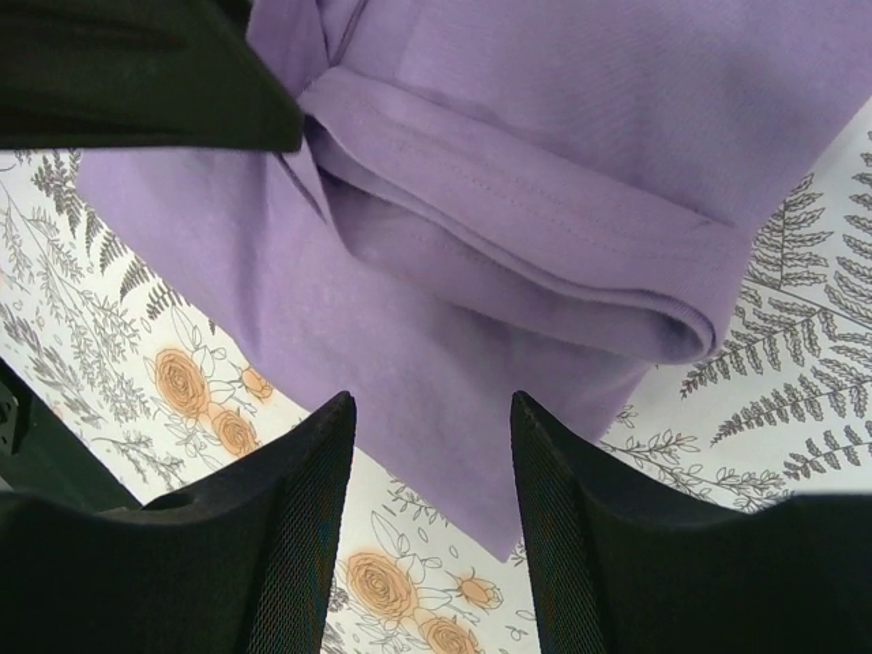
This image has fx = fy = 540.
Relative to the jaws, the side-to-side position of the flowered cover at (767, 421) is 10cm to the right.
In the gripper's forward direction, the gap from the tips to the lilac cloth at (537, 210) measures 3cm.
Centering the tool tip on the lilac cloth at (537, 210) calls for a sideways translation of 3cm to the right.
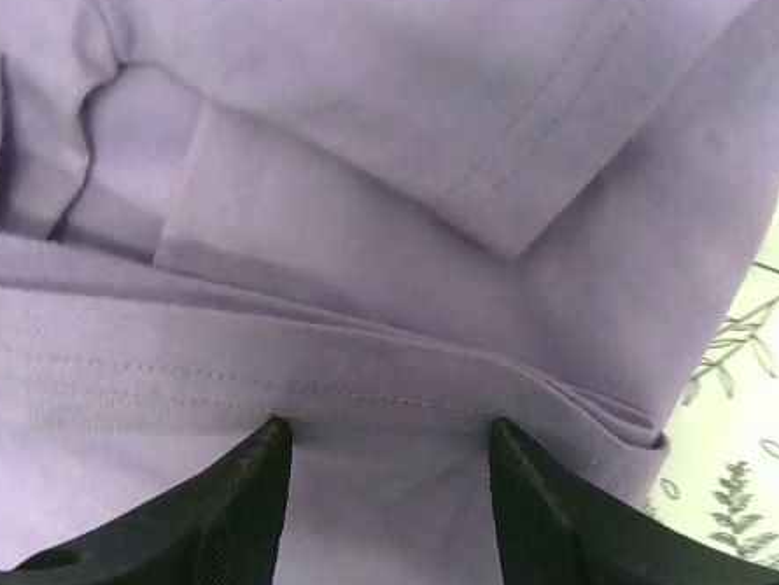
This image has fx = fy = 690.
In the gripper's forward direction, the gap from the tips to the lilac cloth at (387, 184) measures 4cm.
